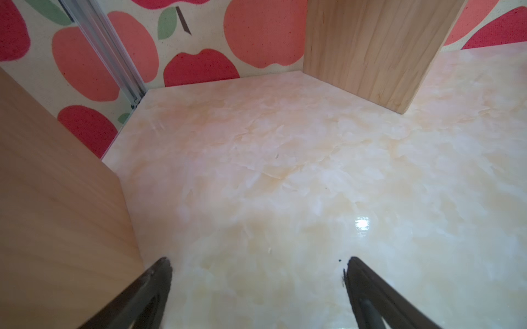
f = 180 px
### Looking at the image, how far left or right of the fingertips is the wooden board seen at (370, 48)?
right: 15.9 centimetres

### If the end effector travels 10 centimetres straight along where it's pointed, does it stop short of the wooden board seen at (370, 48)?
yes

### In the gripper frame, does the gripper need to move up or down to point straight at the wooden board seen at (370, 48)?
up

